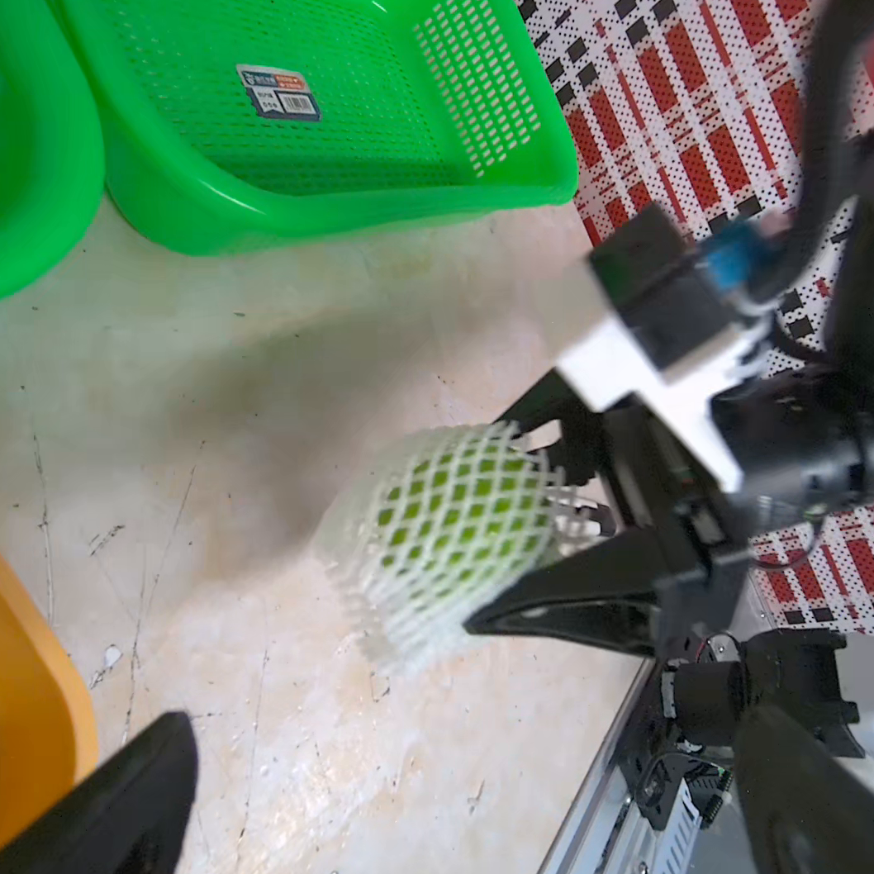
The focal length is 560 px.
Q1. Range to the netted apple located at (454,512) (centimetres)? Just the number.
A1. 20.7

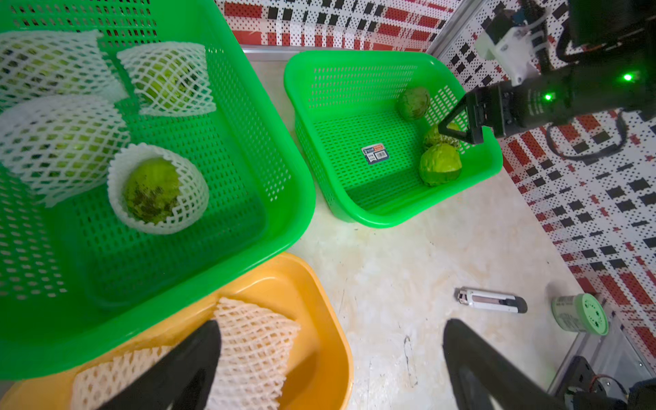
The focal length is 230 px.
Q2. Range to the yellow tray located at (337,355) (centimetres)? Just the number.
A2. 25.3

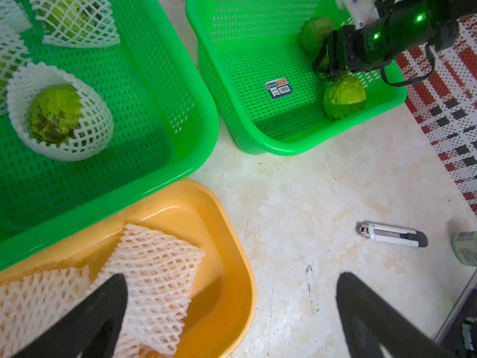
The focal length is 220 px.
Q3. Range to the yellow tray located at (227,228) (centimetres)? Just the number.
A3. 23.6

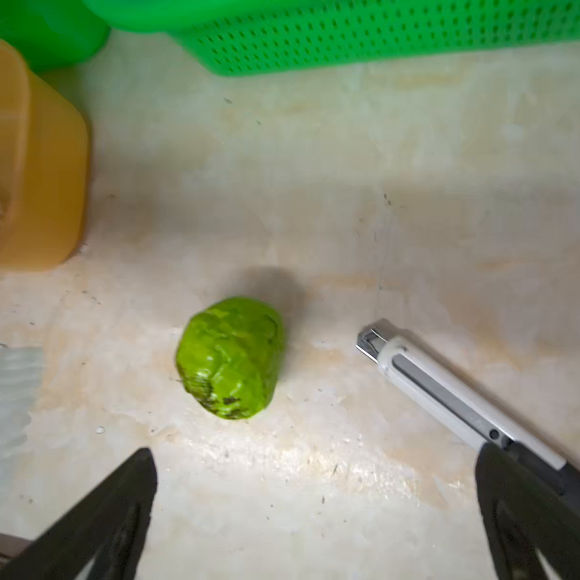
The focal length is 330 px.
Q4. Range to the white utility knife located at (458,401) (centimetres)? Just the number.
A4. 20.5

